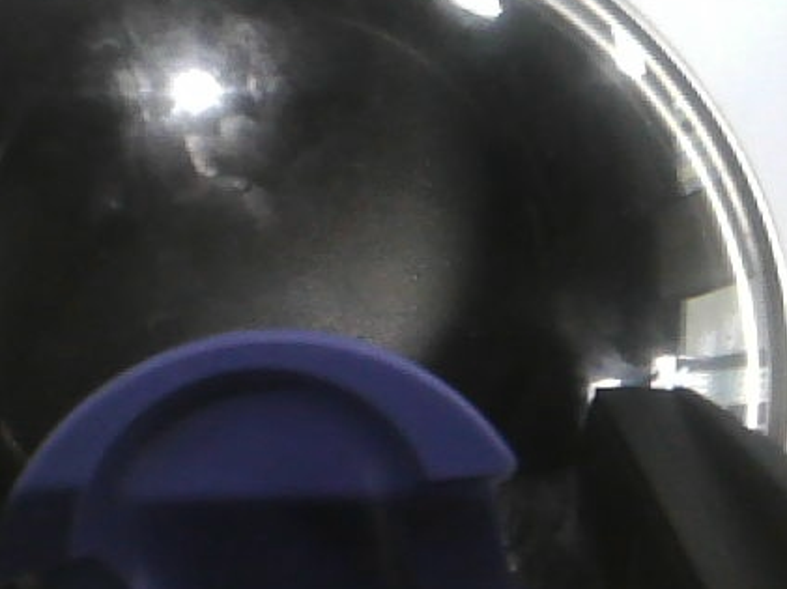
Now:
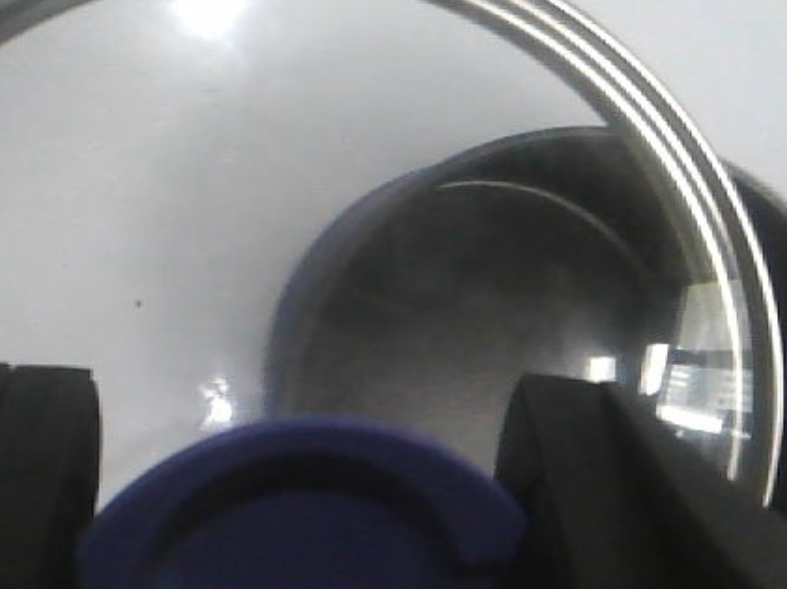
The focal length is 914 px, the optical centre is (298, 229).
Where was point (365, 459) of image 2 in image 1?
on the gripper
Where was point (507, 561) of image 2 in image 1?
on the gripper
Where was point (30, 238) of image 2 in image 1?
out of view
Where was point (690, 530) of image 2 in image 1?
on the gripper
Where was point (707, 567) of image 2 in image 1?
on the gripper
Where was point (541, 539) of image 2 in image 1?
on the gripper
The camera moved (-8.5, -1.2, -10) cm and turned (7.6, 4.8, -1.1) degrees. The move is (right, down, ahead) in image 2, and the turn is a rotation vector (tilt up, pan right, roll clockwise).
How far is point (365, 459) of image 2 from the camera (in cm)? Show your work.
In image 1: it moves with the camera, so can't triangulate
Estimated depth ≈ 10.1 cm
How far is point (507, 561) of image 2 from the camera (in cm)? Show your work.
In image 1: it moves with the camera, so can't triangulate
Estimated depth ≈ 10.1 cm
